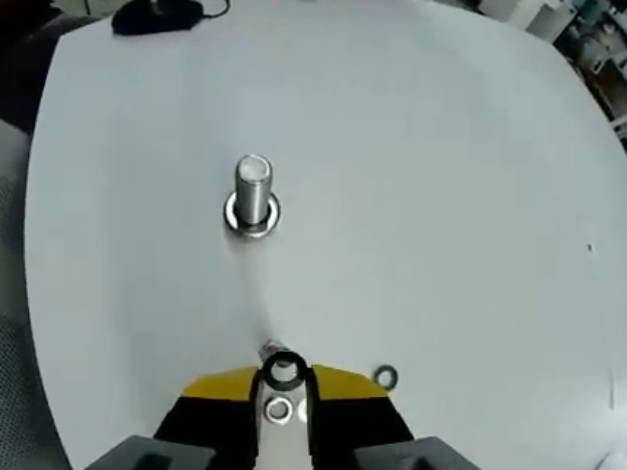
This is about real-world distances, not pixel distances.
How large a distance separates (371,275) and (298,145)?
0.391ft

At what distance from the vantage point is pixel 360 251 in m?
0.227

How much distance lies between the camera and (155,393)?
16.2 cm

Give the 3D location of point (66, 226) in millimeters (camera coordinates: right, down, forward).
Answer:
(-187, -6, 180)

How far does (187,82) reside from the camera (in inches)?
9.78

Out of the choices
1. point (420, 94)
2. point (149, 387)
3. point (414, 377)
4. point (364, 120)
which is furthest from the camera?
point (420, 94)

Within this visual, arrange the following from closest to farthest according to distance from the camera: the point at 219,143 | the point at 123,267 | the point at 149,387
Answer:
the point at 149,387 → the point at 123,267 → the point at 219,143

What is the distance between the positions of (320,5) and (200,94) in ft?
0.803

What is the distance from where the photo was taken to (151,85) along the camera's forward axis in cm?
23.9

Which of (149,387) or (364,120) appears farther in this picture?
(364,120)

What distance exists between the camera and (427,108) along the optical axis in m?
0.302

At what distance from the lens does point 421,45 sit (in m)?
0.354

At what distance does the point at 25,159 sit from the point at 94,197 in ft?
0.395

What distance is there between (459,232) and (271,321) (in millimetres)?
179

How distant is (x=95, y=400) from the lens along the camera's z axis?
0.484ft

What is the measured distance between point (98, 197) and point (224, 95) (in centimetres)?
14.2

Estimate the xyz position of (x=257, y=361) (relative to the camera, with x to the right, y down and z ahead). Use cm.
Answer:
(-3.4, 8.2, 18.5)

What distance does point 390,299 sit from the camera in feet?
0.722

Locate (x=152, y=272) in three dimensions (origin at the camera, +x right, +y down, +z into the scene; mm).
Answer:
(-108, 26, 188)

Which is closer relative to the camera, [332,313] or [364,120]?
[332,313]

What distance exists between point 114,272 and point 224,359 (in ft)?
0.321

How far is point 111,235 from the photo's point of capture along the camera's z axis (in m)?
0.188
